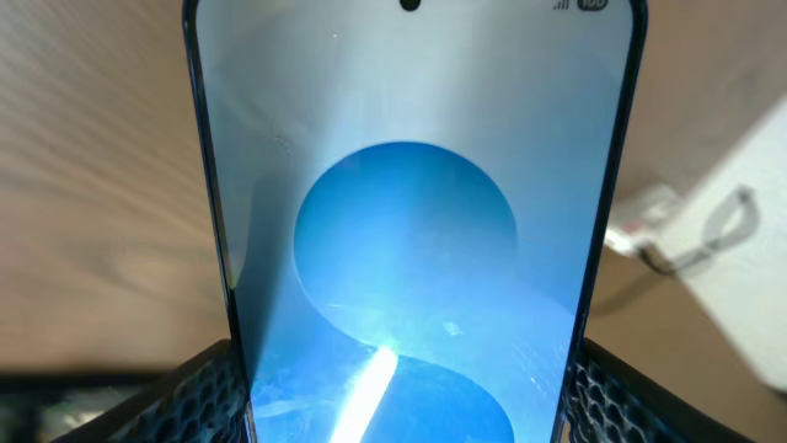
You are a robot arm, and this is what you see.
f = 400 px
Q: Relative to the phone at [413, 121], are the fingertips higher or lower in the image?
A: lower
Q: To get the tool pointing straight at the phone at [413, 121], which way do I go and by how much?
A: 0.4 centimetres to the right; 5.7 centimetres up
